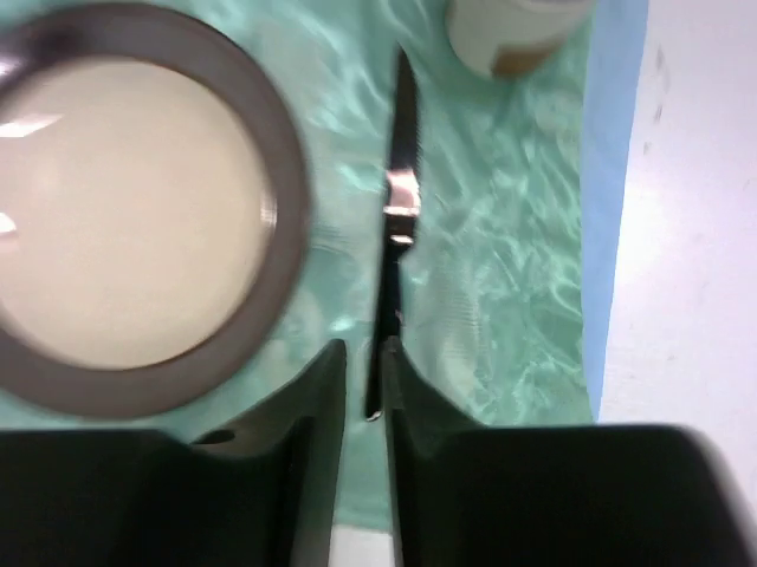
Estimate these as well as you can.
Looking at the image, how far left or right of the fingertips is the dark knife at <403, 176>? Give it in cm. Reply in plain English. For the dark knife at <403, 176>: 1.9 cm to the right.
